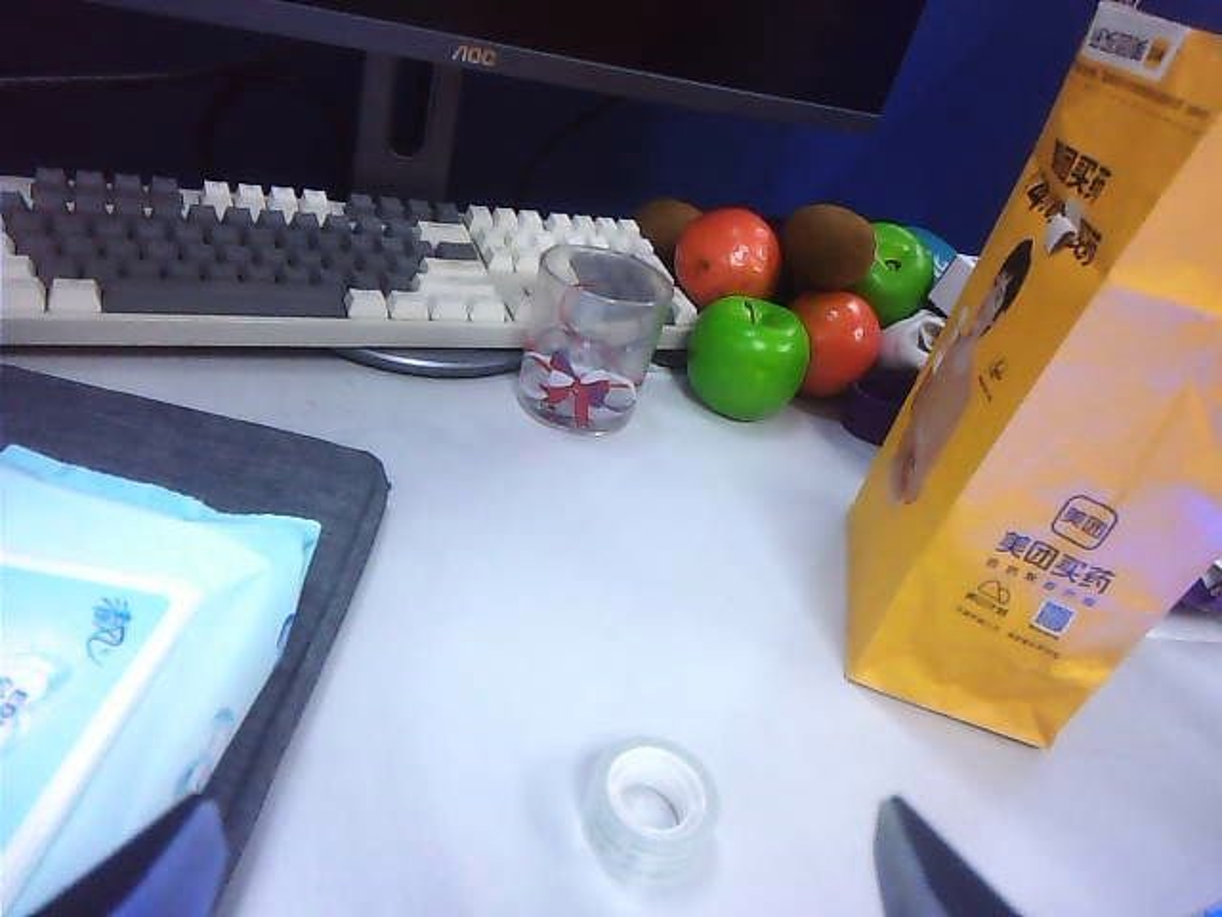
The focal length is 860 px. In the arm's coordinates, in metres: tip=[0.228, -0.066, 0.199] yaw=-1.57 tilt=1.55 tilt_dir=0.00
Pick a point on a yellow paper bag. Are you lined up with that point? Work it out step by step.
Yellow paper bag: at (1037, 514)
Going straight down, the gripper lands: below the image
Error right in the image ~ 0.184 m
Error up in the image ~ 0.220 m
Image right, in the arm's axes = (cos(yaw), sin(yaw)) = (cos(-1.57), sin(-1.57)) = (0.001, -1.000)
Image up, in the arm's axes = (-sin(yaw), cos(yaw)) = (1.000, 0.001)
Move = error right * image right + error up * image up = 0.184 * (0.001, -1.000) + 0.220 * (1.000, 0.001) = (0.220, -0.184) m
New position = tip + move = (0.228, -0.066) + (0.220, -0.184) = (0.448, -0.250) m
Distance to move = sqrt(0.220**2 + (-0.184)**2) = 0.287 m
Lined up (within 0.02 m)? 0.287 >= 0.02, so no
